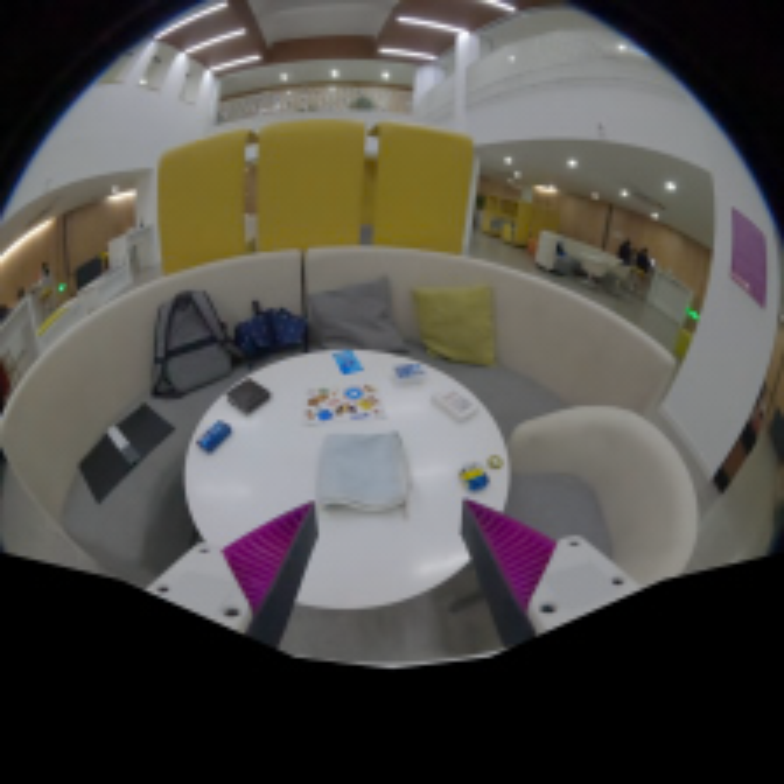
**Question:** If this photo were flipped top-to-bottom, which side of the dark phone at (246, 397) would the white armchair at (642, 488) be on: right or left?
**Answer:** right

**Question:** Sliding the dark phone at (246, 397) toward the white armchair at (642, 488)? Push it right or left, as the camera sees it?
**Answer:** right

